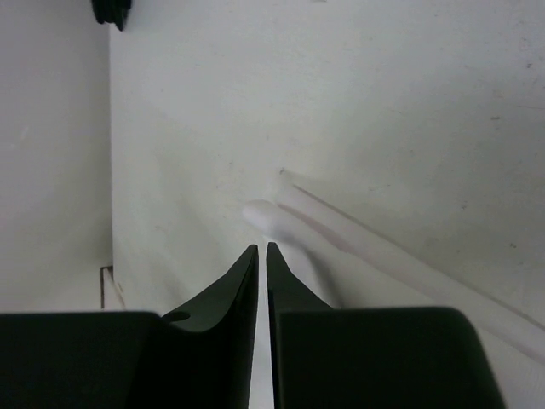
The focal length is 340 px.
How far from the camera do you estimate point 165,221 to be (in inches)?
13.76

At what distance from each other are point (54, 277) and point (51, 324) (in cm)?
68.0

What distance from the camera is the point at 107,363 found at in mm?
31

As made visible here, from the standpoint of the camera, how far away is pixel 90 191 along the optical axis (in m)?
0.574

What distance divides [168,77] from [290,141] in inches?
7.14

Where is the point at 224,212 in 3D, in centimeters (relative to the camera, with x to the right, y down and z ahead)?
(-3.7, 0.4, 24.9)

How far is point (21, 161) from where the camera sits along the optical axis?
1.631 ft

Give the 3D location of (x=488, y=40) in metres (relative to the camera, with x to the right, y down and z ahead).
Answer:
(0.067, -0.053, 0.104)

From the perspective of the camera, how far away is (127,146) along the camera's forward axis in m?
0.431

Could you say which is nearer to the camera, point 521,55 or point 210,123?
point 521,55

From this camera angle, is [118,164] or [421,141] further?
[118,164]

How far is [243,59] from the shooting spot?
209 millimetres

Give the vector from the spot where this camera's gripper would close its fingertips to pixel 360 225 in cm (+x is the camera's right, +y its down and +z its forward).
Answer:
(4.4, -1.1, 0.0)

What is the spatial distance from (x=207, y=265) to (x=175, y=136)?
0.120 m

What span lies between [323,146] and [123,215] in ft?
1.341

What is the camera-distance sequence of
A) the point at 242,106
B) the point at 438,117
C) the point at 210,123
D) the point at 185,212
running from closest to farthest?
the point at 438,117, the point at 242,106, the point at 210,123, the point at 185,212

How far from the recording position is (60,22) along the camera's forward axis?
46.3 centimetres

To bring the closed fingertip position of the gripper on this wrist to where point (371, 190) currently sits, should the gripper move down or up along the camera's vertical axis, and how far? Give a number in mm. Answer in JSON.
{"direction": "up", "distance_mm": 27}

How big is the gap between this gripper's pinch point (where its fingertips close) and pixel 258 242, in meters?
0.068

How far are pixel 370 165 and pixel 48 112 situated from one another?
53.0 centimetres

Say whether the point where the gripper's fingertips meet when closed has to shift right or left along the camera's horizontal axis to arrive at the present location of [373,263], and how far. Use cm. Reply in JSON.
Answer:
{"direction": "right", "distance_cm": 4.8}

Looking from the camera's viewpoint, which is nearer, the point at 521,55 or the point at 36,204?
the point at 521,55

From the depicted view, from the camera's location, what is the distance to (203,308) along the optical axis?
0.081 m

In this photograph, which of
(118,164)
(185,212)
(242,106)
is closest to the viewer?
(242,106)

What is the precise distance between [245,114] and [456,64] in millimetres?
129

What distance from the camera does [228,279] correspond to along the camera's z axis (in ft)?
0.335

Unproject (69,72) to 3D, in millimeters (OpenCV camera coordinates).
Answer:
(-304, -200, 491)
